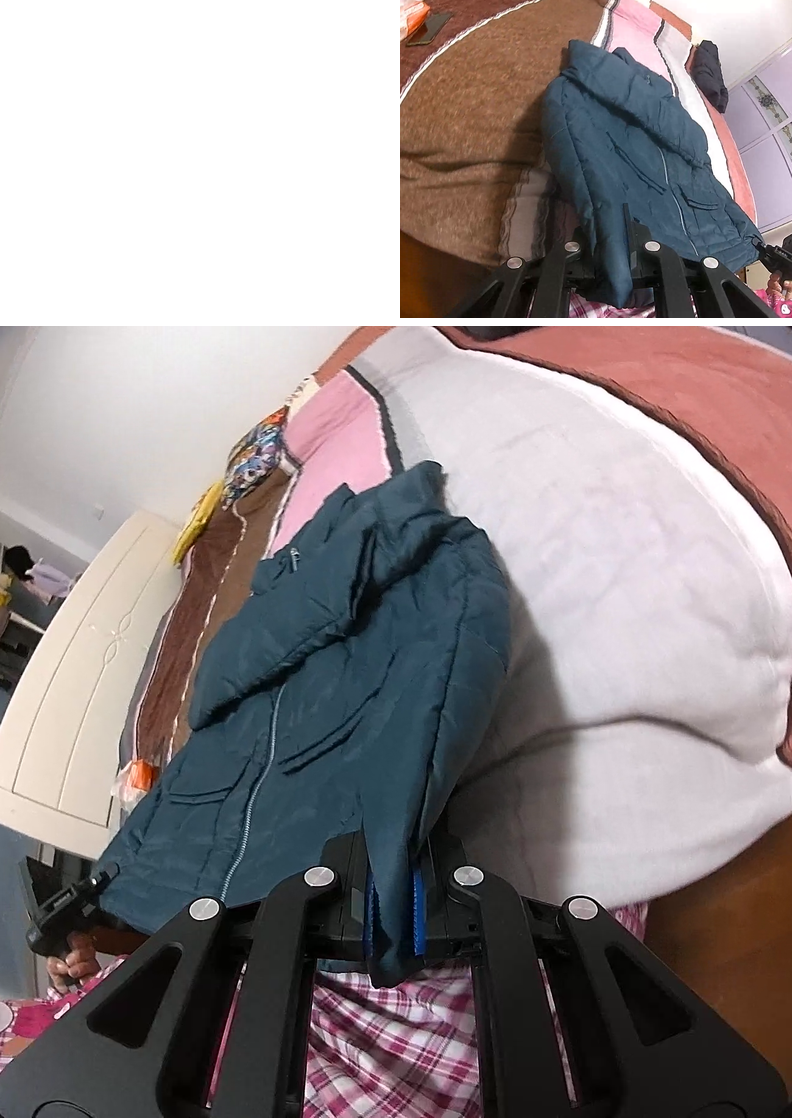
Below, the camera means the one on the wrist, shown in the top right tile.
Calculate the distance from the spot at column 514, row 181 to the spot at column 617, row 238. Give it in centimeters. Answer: Around 19 centimeters.
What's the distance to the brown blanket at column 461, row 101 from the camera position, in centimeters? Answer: Around 23 centimeters.
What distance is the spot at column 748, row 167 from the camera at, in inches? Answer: Around 54 inches.
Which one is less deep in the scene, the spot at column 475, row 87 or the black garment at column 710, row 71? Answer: The spot at column 475, row 87.
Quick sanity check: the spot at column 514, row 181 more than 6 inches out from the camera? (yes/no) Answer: Yes.
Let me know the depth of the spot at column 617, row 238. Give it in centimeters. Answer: Around 8 centimeters.
